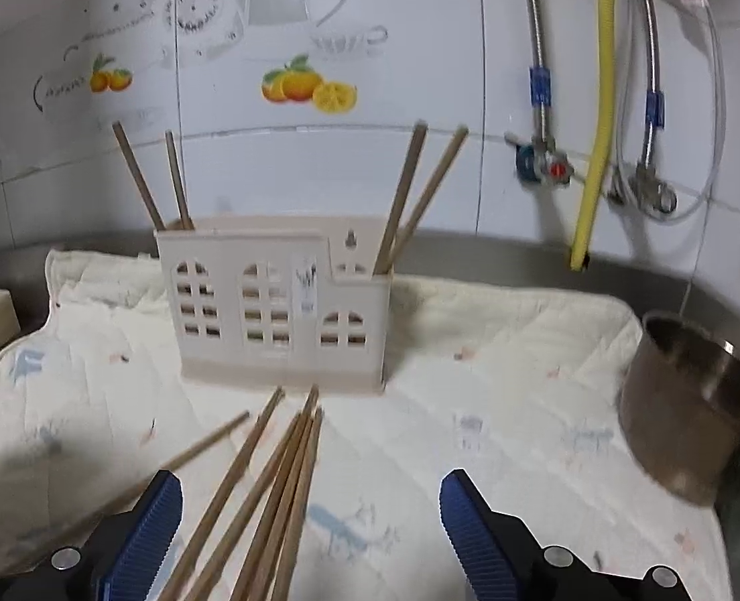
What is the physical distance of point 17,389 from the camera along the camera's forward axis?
0.308 metres

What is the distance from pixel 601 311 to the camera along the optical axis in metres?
0.428

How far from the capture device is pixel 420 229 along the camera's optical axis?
0.447 meters

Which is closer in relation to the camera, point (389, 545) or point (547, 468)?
point (389, 545)

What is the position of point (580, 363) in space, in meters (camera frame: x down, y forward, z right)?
(0.060, 0.416, 0.238)

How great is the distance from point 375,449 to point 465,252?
23.7 centimetres

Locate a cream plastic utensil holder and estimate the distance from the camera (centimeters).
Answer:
(276, 309), 31.9 centimeters

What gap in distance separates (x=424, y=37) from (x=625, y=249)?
1.081 ft

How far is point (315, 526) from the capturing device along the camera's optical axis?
0.221 m

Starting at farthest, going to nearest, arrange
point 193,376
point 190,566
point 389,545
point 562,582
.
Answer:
point 193,376, point 389,545, point 190,566, point 562,582

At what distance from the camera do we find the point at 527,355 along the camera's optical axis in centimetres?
42.1

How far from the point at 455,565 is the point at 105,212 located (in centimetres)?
54.0

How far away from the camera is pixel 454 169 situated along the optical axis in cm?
42.3

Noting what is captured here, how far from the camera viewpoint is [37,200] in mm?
438

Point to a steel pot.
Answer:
[704, 401]

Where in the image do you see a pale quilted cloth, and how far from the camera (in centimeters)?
(477, 396), 36.0 centimeters

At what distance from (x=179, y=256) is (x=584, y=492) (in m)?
0.364

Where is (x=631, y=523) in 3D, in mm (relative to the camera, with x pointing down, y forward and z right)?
(146, 222, 197)

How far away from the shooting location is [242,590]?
0.171m

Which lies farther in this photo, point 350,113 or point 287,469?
point 350,113
